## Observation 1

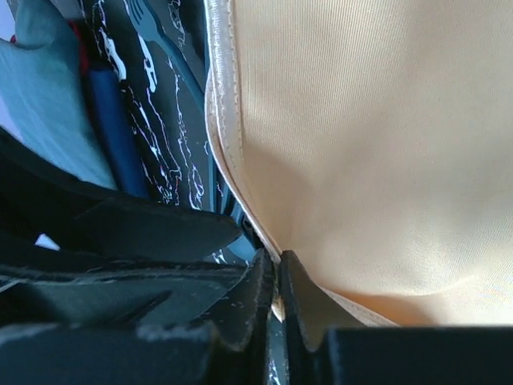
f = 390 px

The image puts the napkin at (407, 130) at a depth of 14.2 cm.
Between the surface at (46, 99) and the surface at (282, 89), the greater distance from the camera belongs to the surface at (46, 99).
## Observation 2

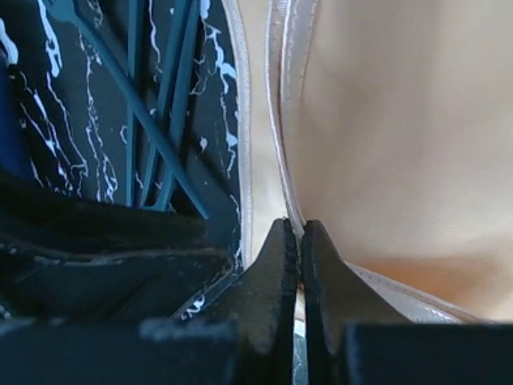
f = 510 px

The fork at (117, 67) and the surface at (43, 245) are 13.5 cm apart.
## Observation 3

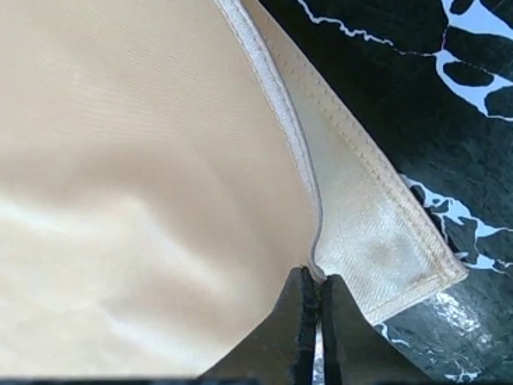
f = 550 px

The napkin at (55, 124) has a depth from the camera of 21.0 cm.
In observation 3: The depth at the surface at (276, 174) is 18.4 cm.
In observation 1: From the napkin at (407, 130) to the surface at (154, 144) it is 23.2 cm.
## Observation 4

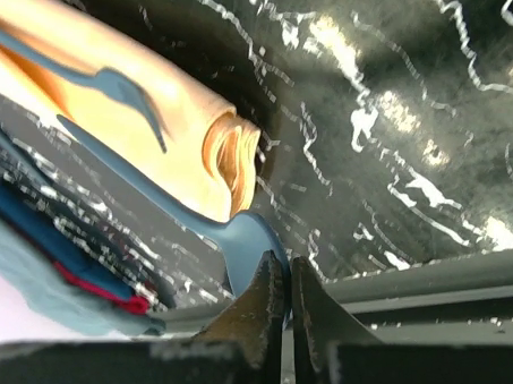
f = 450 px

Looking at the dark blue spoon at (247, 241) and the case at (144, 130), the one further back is the case.
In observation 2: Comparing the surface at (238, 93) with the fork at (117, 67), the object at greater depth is the fork at (117, 67).
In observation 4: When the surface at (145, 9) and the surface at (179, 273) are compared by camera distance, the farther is the surface at (179, 273).
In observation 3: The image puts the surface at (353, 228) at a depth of 18.4 cm.
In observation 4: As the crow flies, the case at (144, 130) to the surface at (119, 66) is 3.8 cm.
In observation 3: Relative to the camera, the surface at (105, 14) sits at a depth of 18.8 cm.
